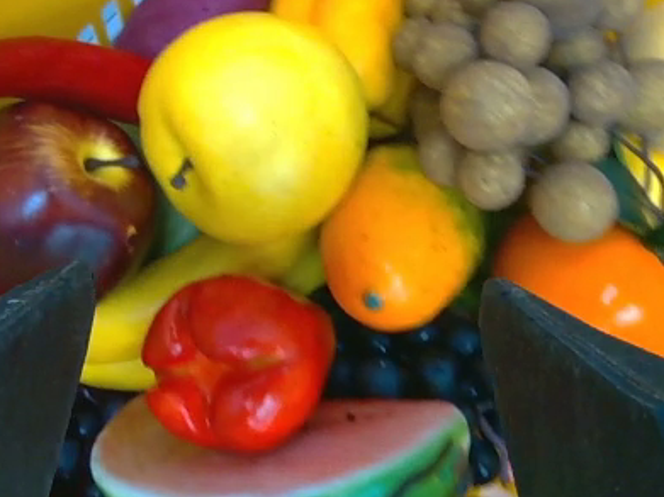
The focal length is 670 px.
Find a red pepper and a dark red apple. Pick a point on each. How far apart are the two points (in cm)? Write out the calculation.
Red pepper: pixel (238, 360), depth ≈ 20.9 cm
Dark red apple: pixel (39, 195), depth ≈ 21.6 cm
Difference across the image ≈ 8.4 cm
Depth difference = 21.6 - 20.9 = 0.7 cm
Total distance = √(difference across the image² + depth difference²) = √(8.4² + 0.7²) = 8.4 cm
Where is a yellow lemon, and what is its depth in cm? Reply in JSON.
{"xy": [253, 122], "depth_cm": 20.5}
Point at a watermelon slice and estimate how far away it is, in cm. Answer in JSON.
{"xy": [296, 496], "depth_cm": 19.8}
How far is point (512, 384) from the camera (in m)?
0.126
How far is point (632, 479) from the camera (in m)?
0.082
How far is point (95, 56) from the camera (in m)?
0.241
